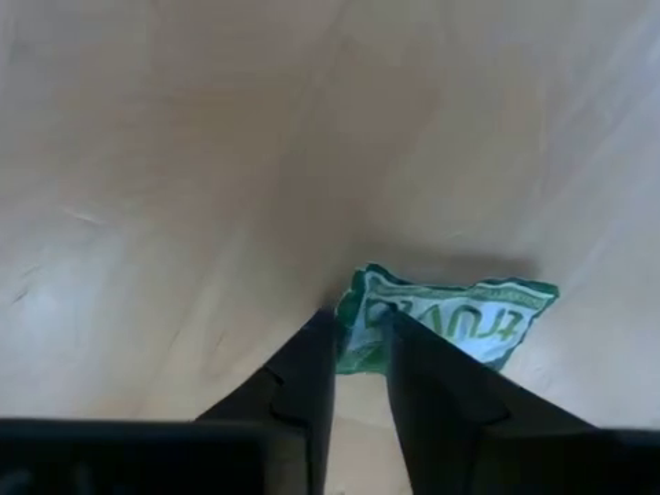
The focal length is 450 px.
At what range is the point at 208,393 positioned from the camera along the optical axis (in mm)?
110

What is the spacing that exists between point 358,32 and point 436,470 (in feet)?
0.227

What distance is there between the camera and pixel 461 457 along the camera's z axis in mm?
62

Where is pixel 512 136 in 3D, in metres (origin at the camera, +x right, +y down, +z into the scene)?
(0.032, -0.020, 0.081)

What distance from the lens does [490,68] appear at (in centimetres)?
7.4

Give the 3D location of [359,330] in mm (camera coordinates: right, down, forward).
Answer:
(6, 18, 99)

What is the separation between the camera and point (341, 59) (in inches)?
2.77

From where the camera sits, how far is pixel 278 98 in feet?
0.237

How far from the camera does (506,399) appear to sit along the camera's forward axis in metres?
0.065

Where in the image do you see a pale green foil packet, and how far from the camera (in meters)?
(464, 323), 0.104 meters

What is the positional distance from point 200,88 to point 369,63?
0.089ft

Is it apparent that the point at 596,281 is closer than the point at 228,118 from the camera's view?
No

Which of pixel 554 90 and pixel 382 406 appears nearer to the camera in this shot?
pixel 554 90

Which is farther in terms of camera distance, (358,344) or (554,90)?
(358,344)

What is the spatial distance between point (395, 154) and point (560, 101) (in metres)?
0.029

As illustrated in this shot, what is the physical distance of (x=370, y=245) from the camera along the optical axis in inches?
3.55

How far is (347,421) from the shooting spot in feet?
0.396
